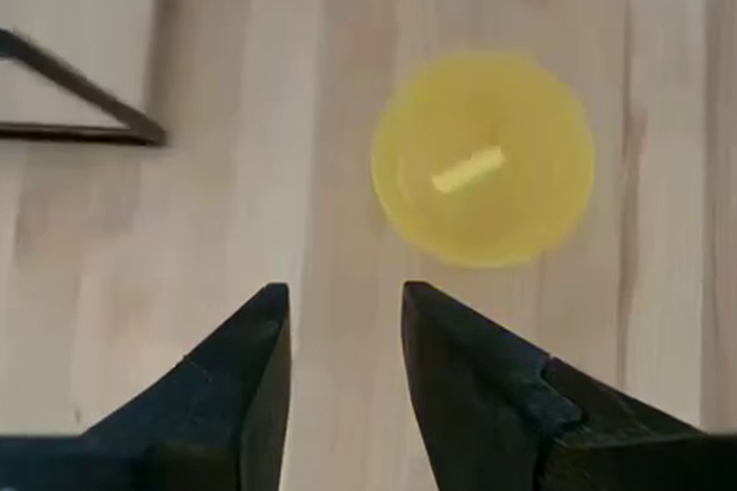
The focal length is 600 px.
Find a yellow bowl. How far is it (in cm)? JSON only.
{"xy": [483, 157], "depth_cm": 36.2}
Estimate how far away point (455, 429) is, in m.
0.08
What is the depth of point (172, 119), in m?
0.38
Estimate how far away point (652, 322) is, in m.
0.34
